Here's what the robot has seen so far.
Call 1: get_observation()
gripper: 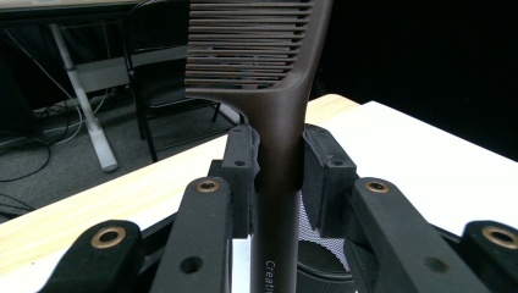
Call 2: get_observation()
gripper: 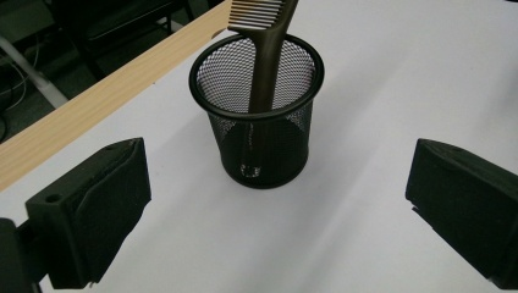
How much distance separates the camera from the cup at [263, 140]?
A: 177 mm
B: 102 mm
A

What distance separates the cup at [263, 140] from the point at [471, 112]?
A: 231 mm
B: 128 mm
A

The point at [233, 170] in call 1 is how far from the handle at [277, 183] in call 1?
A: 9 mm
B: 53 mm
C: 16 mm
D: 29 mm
D

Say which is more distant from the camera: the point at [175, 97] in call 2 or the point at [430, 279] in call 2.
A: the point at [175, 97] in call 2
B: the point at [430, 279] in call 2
A

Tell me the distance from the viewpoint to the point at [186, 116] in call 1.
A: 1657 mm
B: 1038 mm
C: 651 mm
A

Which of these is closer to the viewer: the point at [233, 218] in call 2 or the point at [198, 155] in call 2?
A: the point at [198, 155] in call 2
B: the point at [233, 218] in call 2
B

